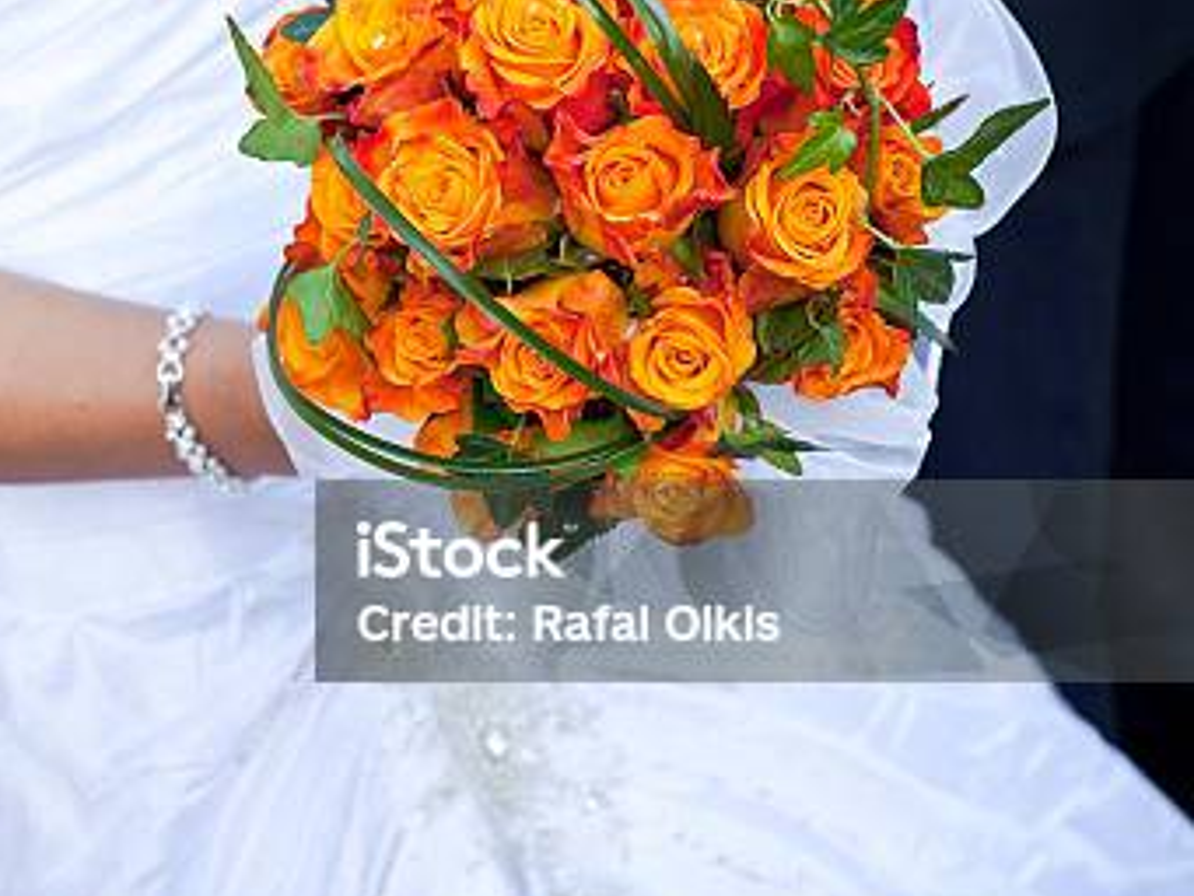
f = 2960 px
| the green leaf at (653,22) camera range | 88 centimeters |
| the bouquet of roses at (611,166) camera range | 87 centimeters |
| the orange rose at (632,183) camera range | 87 centimeters |
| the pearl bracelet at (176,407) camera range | 113 centimeters |
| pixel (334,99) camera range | 93 centimeters |
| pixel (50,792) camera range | 123 centimeters |
